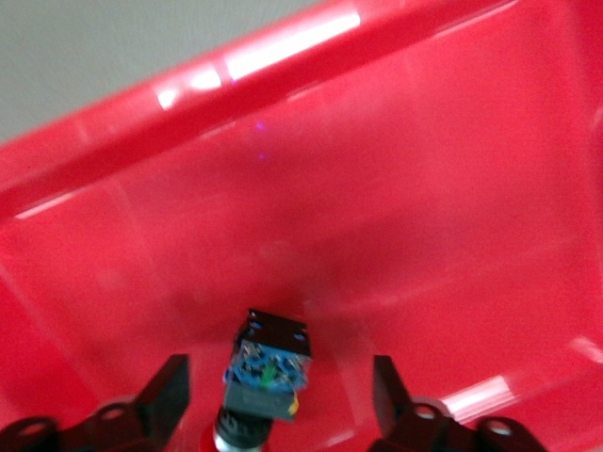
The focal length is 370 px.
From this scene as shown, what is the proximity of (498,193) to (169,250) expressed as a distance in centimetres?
16.2

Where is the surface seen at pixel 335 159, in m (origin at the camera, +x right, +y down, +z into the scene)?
(0.014, -0.032, 0.164)

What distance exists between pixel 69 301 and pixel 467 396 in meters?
0.23

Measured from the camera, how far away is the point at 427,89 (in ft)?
0.52

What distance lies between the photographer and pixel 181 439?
209 mm

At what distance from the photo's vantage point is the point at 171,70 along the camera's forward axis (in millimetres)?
143

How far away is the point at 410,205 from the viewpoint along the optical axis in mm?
176

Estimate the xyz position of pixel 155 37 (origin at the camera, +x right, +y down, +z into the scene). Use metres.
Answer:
(-0.058, -0.075, 0.141)

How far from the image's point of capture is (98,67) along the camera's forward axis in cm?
14.2

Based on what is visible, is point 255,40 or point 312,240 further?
point 312,240

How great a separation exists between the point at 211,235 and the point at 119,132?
0.06m

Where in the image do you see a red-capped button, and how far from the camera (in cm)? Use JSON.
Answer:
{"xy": [268, 370], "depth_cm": 16.7}

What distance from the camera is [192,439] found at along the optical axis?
211mm

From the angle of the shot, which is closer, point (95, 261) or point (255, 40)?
point (255, 40)

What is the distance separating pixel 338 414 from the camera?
8.51 inches

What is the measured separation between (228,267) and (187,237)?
0.079 ft

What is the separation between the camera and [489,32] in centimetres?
15.2

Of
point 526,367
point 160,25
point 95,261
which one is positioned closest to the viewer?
point 160,25
